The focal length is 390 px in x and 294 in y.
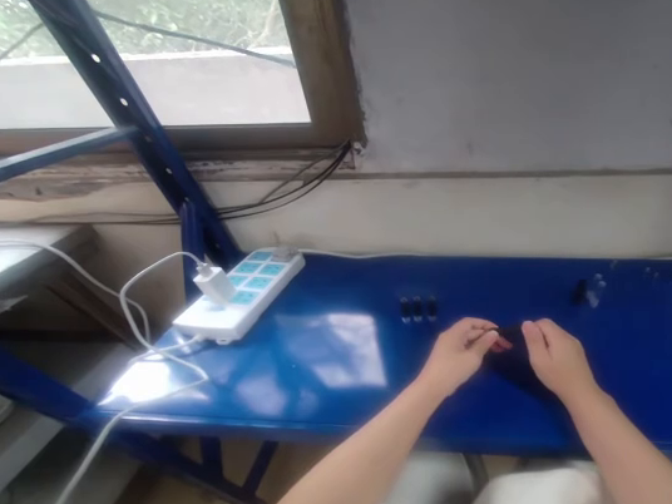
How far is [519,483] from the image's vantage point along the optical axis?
30.3 centimetres

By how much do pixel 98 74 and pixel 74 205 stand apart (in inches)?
13.20

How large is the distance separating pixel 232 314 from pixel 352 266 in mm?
220

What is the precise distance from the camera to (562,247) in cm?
57.2

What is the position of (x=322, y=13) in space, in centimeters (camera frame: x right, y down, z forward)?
(-0.6, -35.5, 50.3)

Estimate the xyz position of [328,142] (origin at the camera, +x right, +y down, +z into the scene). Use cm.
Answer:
(-0.2, -20.6, 61.2)

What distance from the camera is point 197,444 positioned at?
72.0 centimetres

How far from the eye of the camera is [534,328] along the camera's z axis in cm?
37.9

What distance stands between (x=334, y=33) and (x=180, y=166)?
0.333 metres

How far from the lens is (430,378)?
36.1 centimetres

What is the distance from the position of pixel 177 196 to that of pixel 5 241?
1.095 feet

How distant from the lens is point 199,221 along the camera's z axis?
726 mm

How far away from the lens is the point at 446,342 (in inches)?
15.65

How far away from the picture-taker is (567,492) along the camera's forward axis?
0.281m

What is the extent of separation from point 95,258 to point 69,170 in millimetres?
220

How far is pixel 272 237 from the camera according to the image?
0.758 metres

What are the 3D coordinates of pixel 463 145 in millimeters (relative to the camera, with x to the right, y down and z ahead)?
(186, -201, 562)
